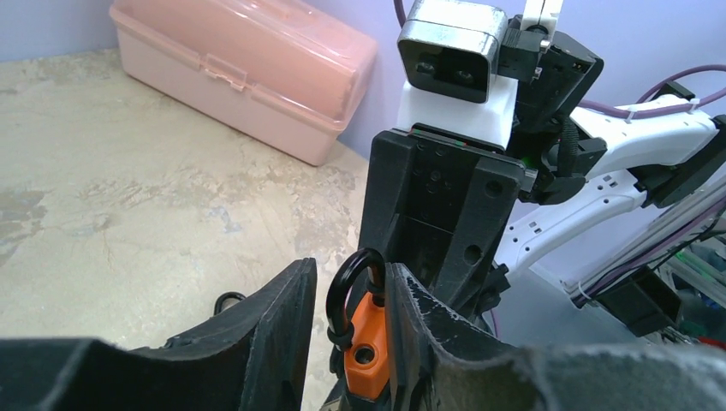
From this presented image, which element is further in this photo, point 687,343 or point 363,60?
point 687,343

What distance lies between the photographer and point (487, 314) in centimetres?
63.3

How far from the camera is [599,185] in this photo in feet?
1.48

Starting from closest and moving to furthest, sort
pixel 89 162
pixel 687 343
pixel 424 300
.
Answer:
pixel 424 300
pixel 89 162
pixel 687 343

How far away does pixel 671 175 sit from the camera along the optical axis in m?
0.41

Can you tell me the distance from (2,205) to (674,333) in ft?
3.96

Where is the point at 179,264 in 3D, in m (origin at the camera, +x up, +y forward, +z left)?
(-0.071, 0.468, 0.243)

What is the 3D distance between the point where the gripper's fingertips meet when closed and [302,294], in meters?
0.03

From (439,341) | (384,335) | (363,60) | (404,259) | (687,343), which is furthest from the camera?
(687,343)

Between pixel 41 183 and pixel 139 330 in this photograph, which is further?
pixel 41 183

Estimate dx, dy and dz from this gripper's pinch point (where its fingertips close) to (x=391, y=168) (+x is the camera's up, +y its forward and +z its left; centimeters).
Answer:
(4.4, 3.6, -1.9)

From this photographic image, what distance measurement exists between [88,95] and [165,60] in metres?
0.14

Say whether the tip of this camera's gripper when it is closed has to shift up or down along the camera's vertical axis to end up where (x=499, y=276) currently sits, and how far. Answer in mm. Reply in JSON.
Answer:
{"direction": "down", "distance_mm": 61}

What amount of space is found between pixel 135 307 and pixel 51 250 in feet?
0.39

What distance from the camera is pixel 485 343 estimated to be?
0.07 meters

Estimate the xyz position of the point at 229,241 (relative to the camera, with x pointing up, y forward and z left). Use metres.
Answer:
(-0.047, 0.521, 0.198)

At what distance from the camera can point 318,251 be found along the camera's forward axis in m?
0.58

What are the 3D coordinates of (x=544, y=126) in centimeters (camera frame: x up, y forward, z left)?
(5.5, 24.6, -11.8)

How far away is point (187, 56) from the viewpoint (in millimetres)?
597

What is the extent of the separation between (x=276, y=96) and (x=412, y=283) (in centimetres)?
57.2

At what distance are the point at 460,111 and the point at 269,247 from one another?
16.64 inches

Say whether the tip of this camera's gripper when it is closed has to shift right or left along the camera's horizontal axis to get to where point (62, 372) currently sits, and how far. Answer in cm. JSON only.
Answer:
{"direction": "left", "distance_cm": 1.8}

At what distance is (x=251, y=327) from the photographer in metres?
0.08

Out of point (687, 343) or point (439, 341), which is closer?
point (439, 341)

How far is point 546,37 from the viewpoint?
0.503 feet

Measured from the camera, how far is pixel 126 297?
414 millimetres

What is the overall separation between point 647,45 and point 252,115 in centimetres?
64.7
